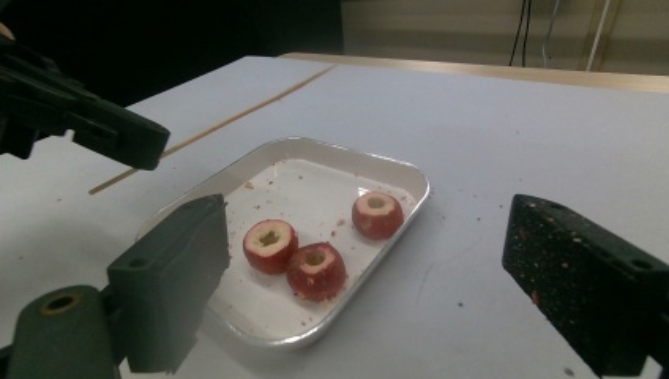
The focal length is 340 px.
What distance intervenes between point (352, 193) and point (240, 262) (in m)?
0.089

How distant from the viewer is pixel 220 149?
0.339 meters

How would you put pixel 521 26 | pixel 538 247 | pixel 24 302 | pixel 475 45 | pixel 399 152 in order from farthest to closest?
pixel 475 45 > pixel 521 26 > pixel 399 152 > pixel 24 302 > pixel 538 247

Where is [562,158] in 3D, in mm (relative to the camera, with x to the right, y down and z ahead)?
(163, -22, 243)

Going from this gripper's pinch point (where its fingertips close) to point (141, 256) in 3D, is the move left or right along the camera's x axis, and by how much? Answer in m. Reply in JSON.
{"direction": "left", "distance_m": 0.046}

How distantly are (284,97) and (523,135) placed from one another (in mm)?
274

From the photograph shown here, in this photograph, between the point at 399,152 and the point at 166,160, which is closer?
the point at 399,152

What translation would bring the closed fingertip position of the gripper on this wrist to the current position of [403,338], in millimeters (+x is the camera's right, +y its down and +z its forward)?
(22, 61, 41)

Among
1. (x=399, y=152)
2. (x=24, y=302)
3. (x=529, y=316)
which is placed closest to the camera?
(x=529, y=316)

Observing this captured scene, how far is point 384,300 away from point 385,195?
63 mm

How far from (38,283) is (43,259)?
2.6 cm

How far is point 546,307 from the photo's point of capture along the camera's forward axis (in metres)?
0.074

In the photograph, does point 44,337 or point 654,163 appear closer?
point 44,337

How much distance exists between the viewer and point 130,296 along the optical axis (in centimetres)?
6.2

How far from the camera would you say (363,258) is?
0.629 feet

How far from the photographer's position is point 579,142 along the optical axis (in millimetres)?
255

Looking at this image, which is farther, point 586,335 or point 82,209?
point 82,209

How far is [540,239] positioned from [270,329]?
0.131 meters

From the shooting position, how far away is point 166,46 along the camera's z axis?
94.2cm

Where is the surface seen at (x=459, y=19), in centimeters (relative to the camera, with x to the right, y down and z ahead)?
(50.6, -68.2, 137.4)

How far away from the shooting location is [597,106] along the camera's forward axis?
296mm

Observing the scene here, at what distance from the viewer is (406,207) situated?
0.725ft

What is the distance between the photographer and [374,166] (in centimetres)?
24.9

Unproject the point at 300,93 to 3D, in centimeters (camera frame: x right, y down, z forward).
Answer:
(-4.3, -12.0, 43.3)

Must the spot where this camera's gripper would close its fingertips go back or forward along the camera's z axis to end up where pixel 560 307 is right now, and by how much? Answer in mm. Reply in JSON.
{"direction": "back", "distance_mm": 42}

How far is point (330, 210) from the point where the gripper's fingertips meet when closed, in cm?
11.8

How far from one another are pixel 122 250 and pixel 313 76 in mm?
338
